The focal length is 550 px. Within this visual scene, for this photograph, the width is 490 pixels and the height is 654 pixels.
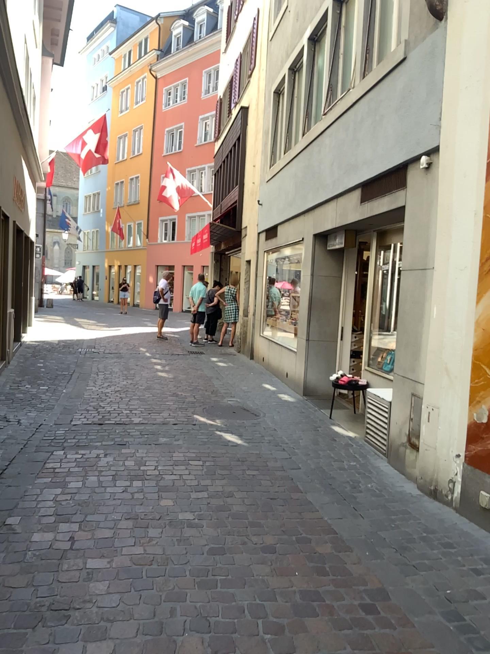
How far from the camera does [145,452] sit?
455 centimetres

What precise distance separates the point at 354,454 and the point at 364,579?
7.22ft

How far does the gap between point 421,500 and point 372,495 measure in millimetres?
334

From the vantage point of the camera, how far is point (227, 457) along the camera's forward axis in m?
4.59

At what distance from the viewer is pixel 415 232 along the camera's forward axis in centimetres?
441

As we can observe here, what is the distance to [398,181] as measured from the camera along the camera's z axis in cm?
491

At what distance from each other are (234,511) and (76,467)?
1.34 meters

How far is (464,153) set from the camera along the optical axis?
3.68 meters

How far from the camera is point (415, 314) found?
4.41m

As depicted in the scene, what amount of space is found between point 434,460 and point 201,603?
2.18 metres

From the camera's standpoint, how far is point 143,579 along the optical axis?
258 centimetres

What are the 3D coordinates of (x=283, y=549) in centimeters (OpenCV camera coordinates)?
(20, 123, 300)

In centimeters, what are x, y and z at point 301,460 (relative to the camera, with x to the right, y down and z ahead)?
(47, 115, 468)

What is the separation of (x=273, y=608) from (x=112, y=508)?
4.46 feet

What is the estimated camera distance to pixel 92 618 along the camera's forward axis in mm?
2281

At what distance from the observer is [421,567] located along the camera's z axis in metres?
2.92

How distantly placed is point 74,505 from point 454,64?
3.85 m

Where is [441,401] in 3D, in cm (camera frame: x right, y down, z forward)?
(138, 54, 386)
